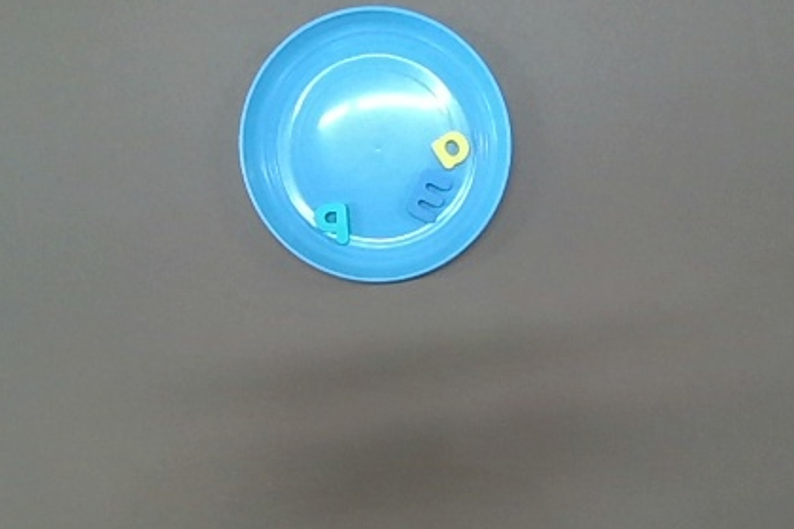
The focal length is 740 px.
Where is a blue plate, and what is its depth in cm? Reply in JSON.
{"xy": [375, 136], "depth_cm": 54.7}
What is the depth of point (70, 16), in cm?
54.1
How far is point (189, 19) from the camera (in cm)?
54.1
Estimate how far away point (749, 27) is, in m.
0.542
